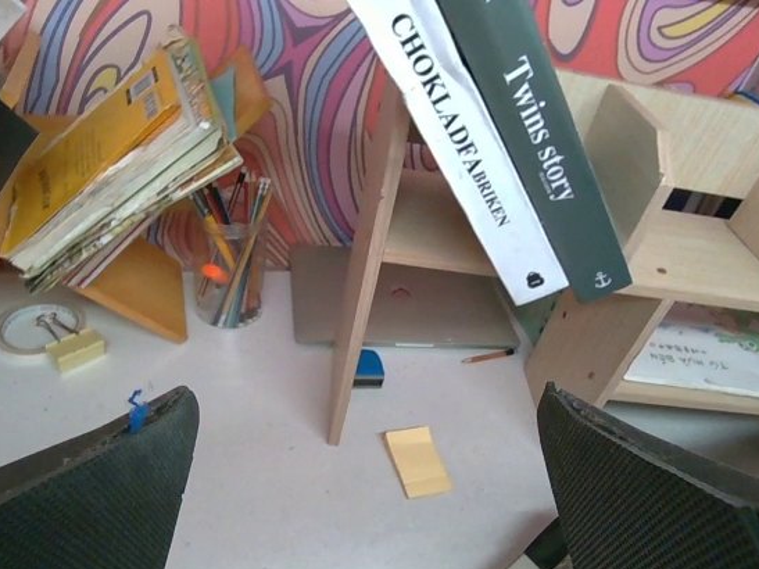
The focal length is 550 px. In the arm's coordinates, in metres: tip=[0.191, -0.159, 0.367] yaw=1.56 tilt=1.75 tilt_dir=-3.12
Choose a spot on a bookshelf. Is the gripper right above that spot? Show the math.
Bookshelf: at (655, 139)
Where the gripper would land: below the picture
Error right in the picture ≈ 0.209 m
Error up in the picture ≈ 0.283 m
Picture right, in the arm's axes = (cos(yaw), sin(yaw)) = (cos(1.56), sin(1.56)) = (0.011, 1.000)
Picture up, in the arm's axes = (-sin(yaw), cos(yaw)) = (-1.000, 0.011)
Move = error right × picture right + error up × picture up = 0.209 × (0.011, 1.000) + 0.283 × (-1.000, 0.011) = (-0.281, 0.212) m
Goal = tip + move = (0.191, -0.159) + (-0.281, 0.212) = (-0.090, 0.053) m
Distance to move = √((-0.281)² + 0.212²) = 0.352 m
Lined up (within 0.02 m)? 0.352 ≥ 0.02, so no
